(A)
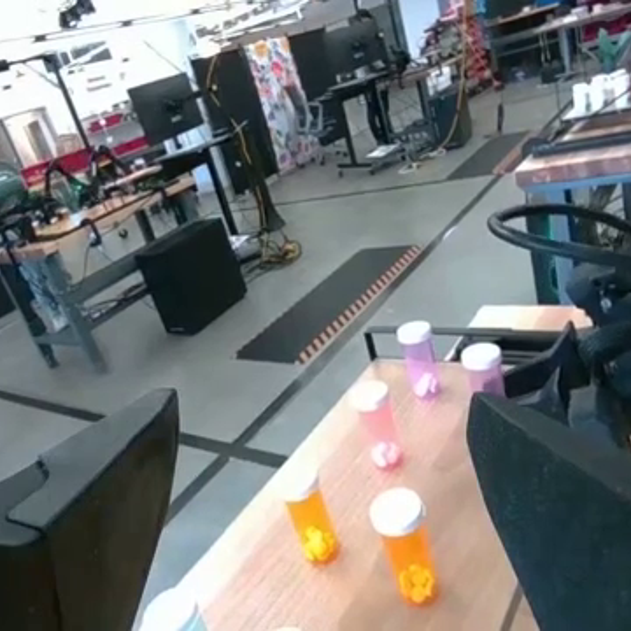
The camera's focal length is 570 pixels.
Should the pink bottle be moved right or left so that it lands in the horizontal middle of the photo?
left

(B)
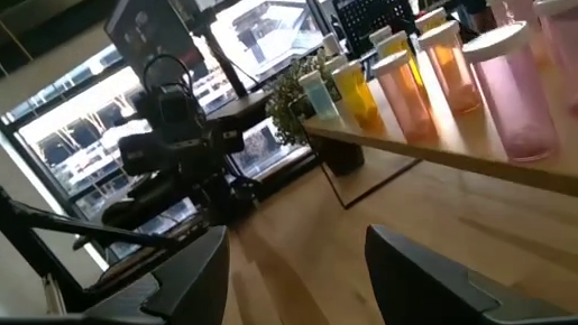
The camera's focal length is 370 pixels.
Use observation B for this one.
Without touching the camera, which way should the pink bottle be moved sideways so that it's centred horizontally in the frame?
left

